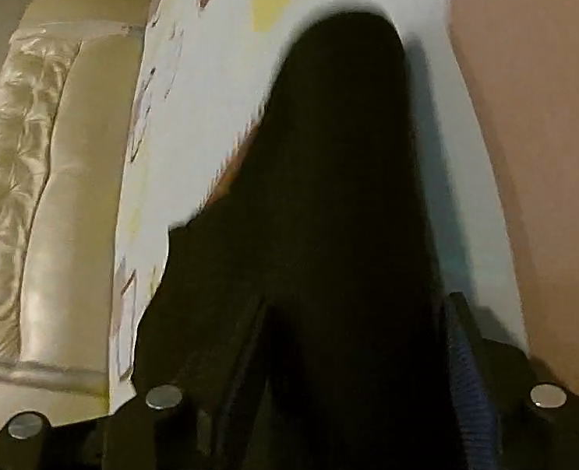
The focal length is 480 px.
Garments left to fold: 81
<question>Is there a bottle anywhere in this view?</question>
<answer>No, no bottle in view.</answer>
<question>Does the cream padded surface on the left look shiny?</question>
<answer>Yes, it has a glossy sheen.</answer>
<question>Distance from the spot at pixel <349, 181> to pixel <355, 447>?</question>
<answer>7.2cm</answer>
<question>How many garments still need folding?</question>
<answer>81 garments</answer>
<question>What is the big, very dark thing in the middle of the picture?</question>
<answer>A dark cloth or garment</answer>
